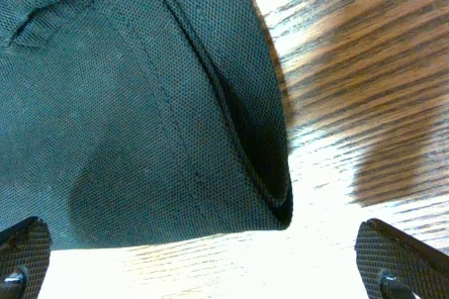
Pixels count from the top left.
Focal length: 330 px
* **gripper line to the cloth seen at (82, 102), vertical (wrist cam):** up: 27 millimetres
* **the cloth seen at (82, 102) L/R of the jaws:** left
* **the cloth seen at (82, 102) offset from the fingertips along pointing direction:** 36 millimetres
